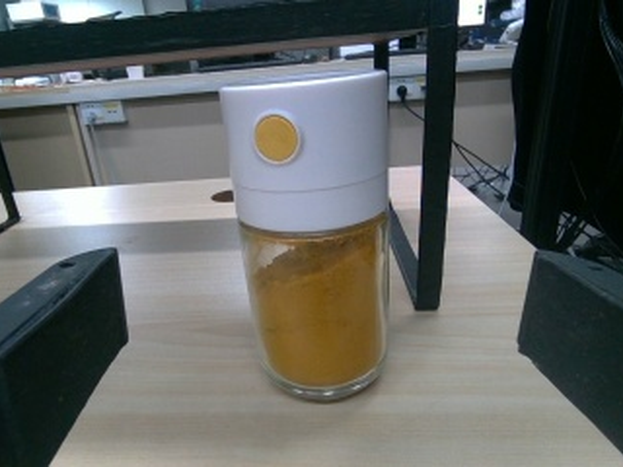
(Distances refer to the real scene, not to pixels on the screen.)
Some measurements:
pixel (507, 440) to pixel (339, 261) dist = 8.8 cm
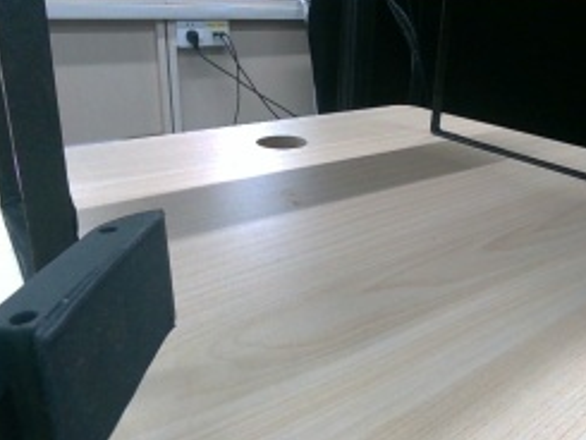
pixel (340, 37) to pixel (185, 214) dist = 140.2 cm
